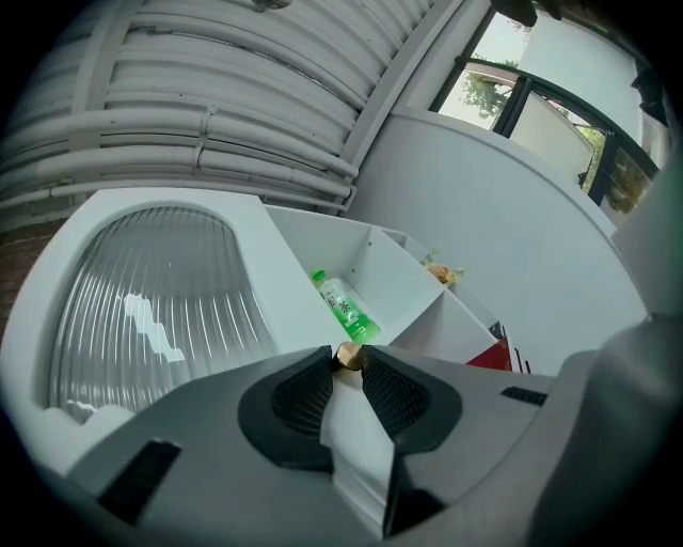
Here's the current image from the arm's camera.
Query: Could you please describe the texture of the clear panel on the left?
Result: The clear panel has a ribbed texture with parallel ridges running along it.
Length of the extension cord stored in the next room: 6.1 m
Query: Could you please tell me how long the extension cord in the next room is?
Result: The extension cord in the next room is 6.1 m long.
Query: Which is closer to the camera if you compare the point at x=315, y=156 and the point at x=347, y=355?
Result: the point at x=347, y=355
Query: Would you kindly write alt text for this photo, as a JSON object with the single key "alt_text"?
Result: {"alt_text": "Fisheye view past a dark two-fingered gripper toward white compartments, one holding a green and white bottle, with white pipes and windows behind."}
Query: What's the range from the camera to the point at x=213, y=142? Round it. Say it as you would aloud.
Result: sixty-six centimetres
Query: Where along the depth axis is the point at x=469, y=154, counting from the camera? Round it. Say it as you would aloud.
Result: seventy-two centimetres
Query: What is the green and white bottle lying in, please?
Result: A white divided bin
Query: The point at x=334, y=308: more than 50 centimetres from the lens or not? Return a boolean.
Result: false
